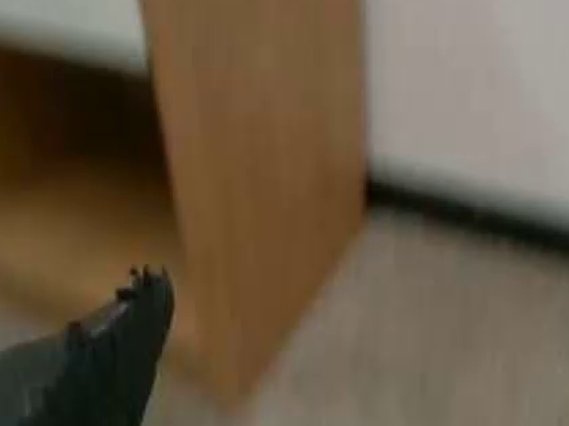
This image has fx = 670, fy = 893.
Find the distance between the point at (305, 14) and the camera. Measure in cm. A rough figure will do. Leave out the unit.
68
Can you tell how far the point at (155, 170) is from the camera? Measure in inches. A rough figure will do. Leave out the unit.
34
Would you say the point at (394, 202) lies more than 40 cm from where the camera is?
Yes.
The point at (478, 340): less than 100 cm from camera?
Yes.
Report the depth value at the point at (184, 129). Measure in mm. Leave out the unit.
559
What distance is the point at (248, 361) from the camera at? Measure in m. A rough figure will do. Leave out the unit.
0.66
